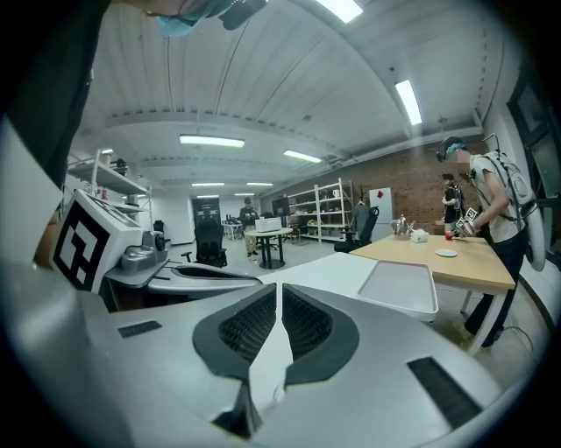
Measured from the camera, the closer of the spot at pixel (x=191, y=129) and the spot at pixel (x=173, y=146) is the spot at pixel (x=191, y=129).
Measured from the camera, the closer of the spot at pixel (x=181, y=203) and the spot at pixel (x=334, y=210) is the spot at pixel (x=334, y=210).
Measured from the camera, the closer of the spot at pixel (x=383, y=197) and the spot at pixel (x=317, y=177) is the spot at pixel (x=383, y=197).
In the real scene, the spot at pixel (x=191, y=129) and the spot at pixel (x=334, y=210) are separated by 4.2m, point to point.
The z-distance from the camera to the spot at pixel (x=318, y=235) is 4.4m.
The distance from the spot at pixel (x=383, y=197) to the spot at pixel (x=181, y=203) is 7.7m.
